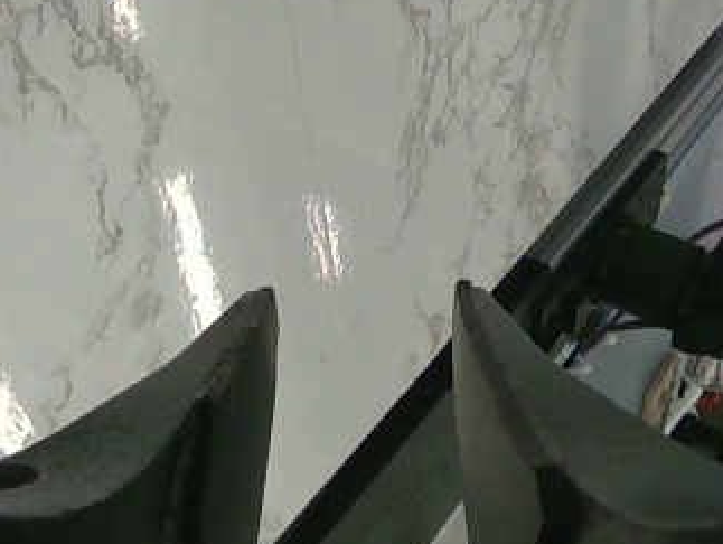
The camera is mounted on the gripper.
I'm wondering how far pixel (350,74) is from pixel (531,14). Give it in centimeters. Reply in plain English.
About 14.0 centimeters apart.
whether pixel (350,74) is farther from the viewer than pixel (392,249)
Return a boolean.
false
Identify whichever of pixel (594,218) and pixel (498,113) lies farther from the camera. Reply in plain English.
pixel (594,218)
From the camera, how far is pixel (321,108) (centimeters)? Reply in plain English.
That's 30.0 centimeters.
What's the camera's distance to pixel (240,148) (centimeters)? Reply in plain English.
Approximately 27.6 centimeters.
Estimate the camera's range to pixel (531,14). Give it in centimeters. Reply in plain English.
The depth is 40.5 centimeters.
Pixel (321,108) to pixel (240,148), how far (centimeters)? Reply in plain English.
Straight line: 3.9 centimeters.
